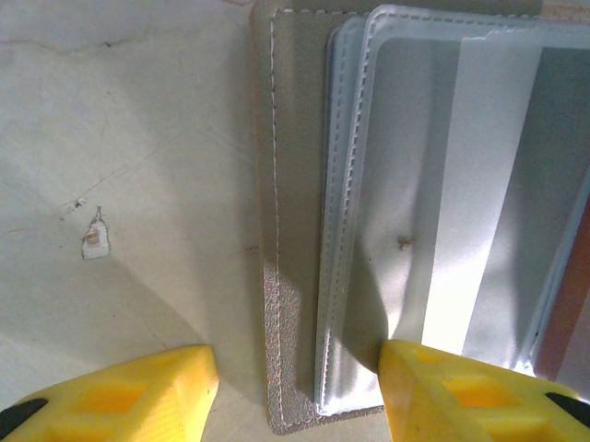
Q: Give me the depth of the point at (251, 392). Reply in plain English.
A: The depth of the point at (251, 392) is 0.096 m.
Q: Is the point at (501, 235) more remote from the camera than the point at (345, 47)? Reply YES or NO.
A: YES.
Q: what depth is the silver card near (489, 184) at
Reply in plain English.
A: The range from the camera to the silver card near (489, 184) is 0.084 m.
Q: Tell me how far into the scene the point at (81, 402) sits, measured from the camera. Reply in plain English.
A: The camera sees the point at (81, 402) at a depth of 0.063 m.
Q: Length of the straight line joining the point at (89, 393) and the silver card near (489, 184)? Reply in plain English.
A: The distance of the point at (89, 393) from the silver card near (489, 184) is about 0.094 m.
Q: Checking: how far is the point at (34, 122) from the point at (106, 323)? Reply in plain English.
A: The segment joining the point at (34, 122) and the point at (106, 323) has a length of 0.045 m.
